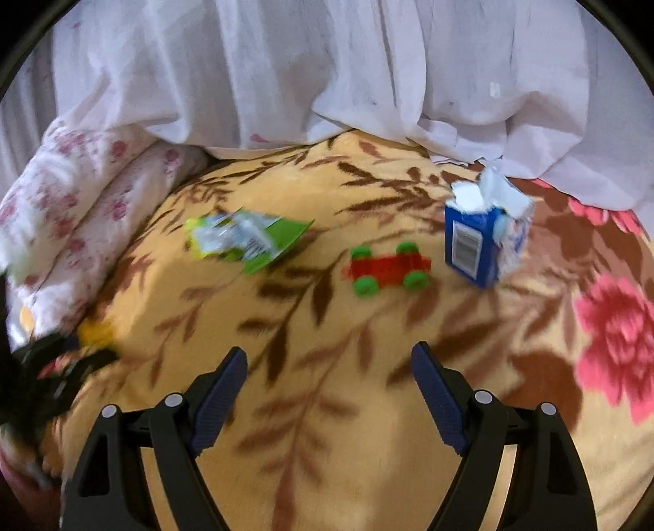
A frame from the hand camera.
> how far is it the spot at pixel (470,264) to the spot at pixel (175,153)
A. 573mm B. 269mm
A
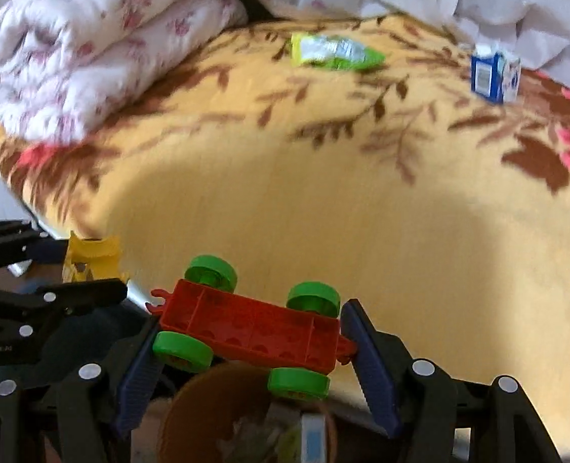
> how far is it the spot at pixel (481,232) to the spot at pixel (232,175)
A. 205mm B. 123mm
A
